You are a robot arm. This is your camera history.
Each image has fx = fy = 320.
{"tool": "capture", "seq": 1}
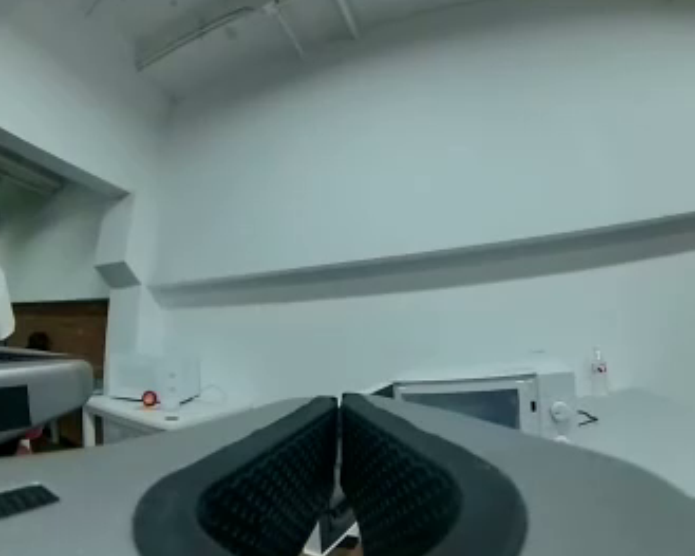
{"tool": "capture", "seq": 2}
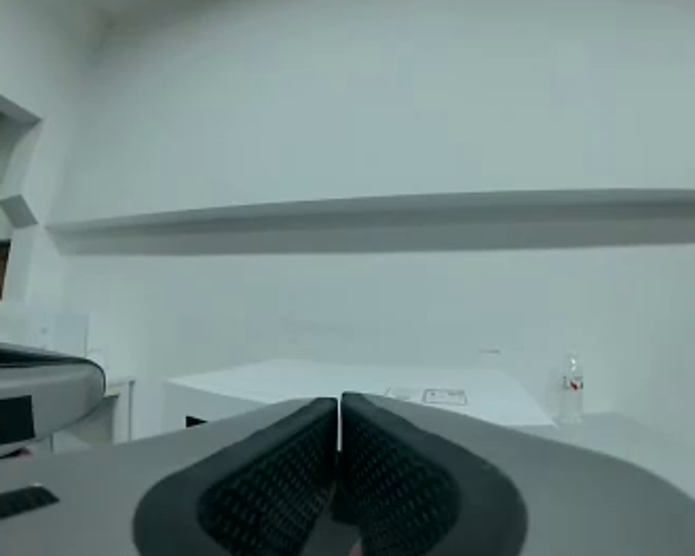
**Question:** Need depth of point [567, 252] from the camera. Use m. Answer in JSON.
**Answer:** {"estimate_m": 0.96}

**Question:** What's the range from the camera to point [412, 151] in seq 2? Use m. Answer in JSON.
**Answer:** {"estimate_m": 0.99}

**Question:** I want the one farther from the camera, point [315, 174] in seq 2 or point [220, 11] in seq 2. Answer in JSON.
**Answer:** {"estimate": "point [220, 11] in seq 2"}

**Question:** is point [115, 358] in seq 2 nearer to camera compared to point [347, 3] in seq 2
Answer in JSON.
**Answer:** {"estimate": false}

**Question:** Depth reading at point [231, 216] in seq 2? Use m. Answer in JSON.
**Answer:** {"estimate_m": 1.21}

